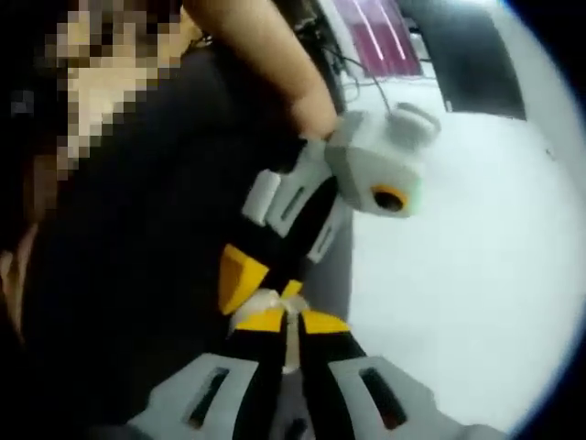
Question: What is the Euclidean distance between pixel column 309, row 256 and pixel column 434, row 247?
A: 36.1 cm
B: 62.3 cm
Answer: B: 62.3 cm

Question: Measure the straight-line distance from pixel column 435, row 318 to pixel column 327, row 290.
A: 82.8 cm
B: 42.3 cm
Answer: B: 42.3 cm

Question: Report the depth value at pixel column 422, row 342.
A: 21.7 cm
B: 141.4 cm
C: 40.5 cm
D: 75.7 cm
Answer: C: 40.5 cm

